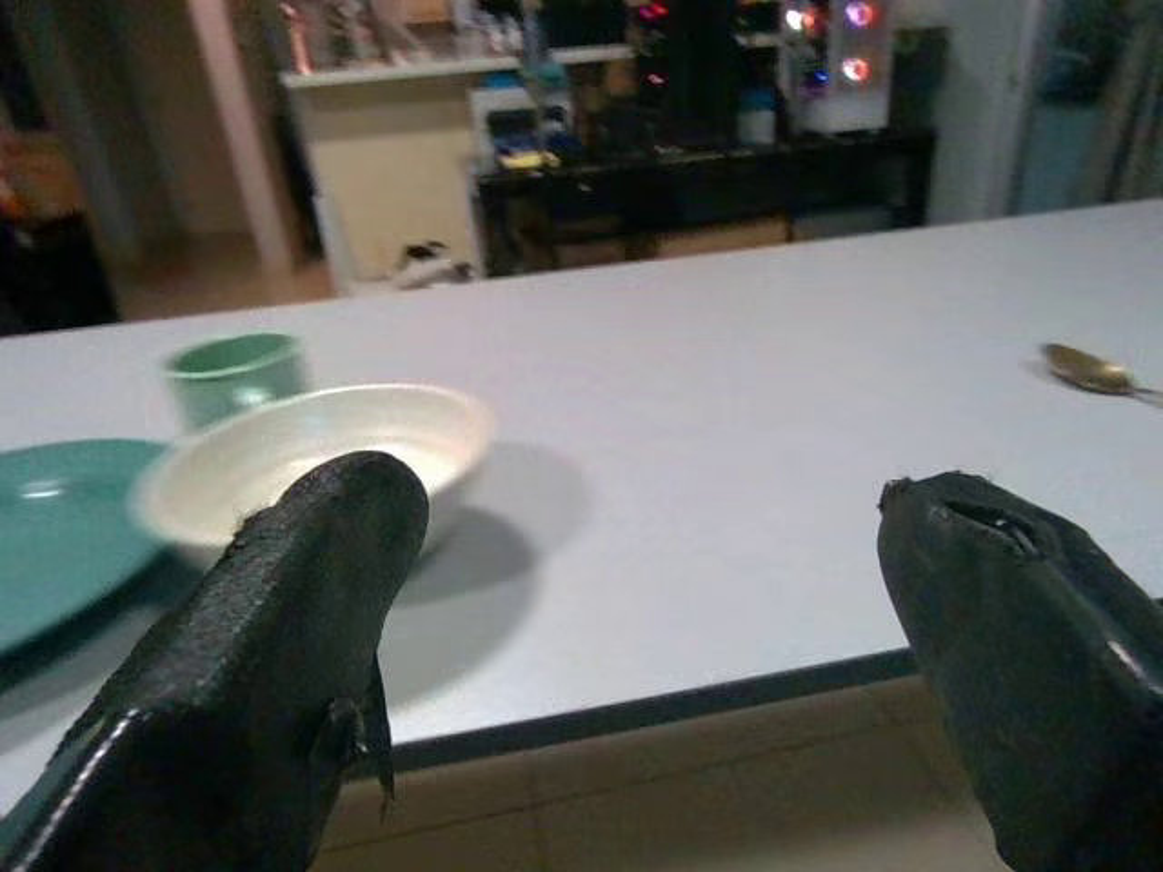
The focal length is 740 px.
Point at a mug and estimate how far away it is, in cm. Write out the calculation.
Position in the image: (224, 376)
Opposite edges: (175, 395), (298, 350)
Size in pixels = sqrt((298 - 175)^2 + (395 - 350)^2) = 131 px
True size: about 7.0 cm
Depth = focal length * true size / size in pixels = 740 * 7.0 / 131 = 39.5 cm
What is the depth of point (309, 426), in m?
0.37
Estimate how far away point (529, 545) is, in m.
0.35
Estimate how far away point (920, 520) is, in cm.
8.8
